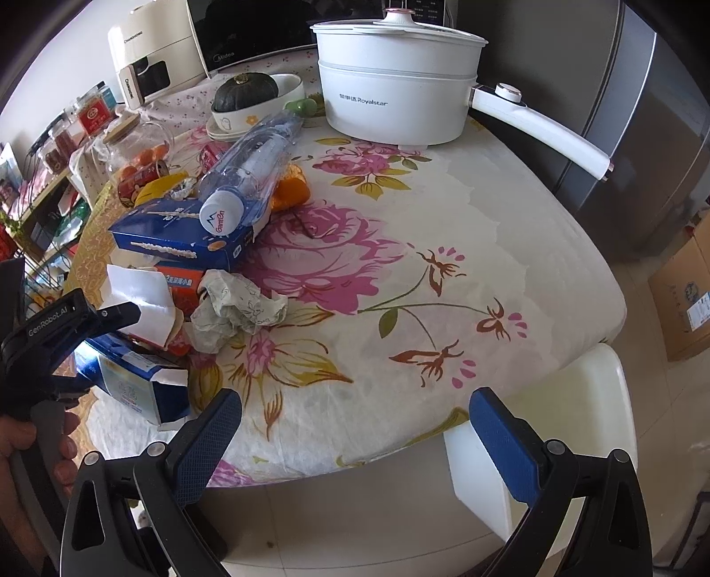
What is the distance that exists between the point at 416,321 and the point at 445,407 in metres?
0.07

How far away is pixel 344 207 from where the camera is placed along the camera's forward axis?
0.27m

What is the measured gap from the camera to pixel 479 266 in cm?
23.5

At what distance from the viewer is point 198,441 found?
0.07 meters

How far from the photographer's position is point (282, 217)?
10.64 inches

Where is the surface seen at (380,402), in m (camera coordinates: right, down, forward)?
(0.017, 0.064, 0.187)

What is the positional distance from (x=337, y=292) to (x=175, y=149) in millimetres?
483

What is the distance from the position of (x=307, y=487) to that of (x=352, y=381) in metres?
0.36

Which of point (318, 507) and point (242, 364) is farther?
point (318, 507)

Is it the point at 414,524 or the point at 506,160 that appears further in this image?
the point at 414,524

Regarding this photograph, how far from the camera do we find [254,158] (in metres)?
0.20

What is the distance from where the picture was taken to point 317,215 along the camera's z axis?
0.27m

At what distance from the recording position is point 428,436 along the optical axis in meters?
0.18

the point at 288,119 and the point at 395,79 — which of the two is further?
the point at 288,119

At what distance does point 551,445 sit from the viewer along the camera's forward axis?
63 millimetres

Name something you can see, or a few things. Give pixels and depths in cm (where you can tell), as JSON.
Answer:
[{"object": "crumpled paper", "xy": [235, 306], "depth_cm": 18.3}, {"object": "squash", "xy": [249, 93], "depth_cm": 27.4}, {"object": "glass jar", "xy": [142, 142]}, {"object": "white electric pot", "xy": [395, 102], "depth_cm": 24.8}, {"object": "long blue biscuit box", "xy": [178, 239], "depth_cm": 19.3}, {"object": "white bin", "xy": [599, 399]}]

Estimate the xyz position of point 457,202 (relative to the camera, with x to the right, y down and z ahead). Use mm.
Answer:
(112, -123, 273)

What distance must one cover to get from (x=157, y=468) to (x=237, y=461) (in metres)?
0.14
